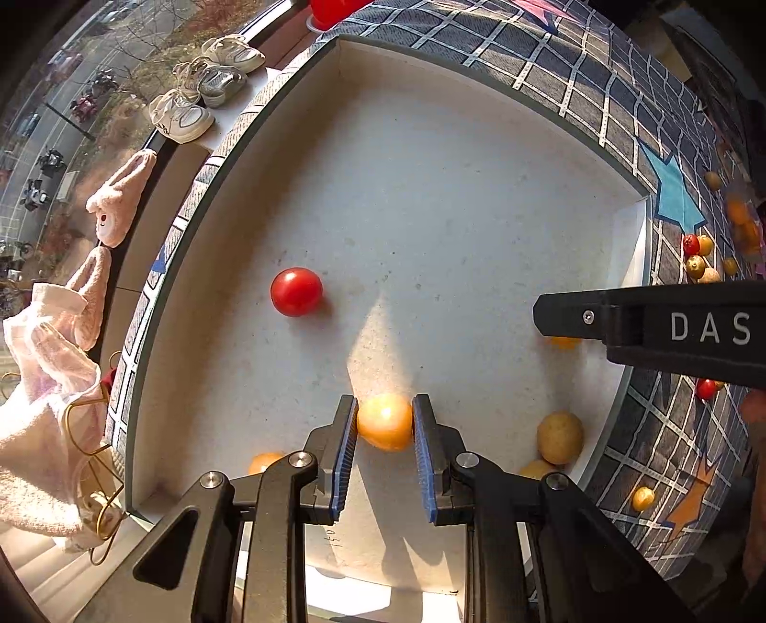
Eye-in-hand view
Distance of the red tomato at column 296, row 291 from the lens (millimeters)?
I'd say 112 mm.
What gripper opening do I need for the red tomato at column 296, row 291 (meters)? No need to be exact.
Best guess: 0.02 m.
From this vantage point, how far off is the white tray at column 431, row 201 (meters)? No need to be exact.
Estimated at 0.14 m.
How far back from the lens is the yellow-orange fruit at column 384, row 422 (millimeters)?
Roughly 105 mm.
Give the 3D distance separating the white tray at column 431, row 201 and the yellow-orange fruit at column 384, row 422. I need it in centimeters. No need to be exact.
About 10 cm.
